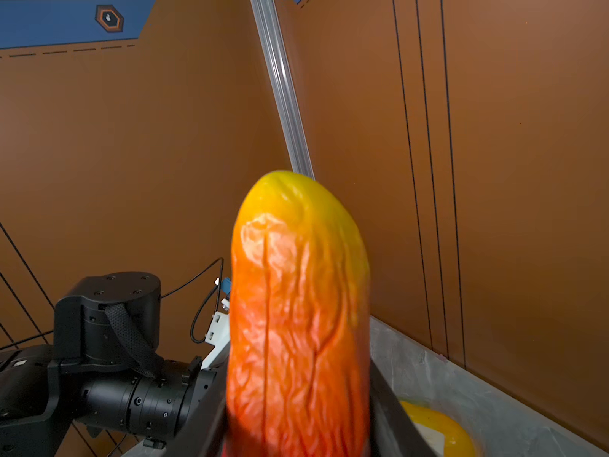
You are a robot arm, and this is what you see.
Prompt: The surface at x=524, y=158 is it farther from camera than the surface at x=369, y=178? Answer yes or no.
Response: no

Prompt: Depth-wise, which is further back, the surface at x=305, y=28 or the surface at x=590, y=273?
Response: the surface at x=305, y=28

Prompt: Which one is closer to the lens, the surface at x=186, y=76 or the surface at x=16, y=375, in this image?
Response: the surface at x=16, y=375

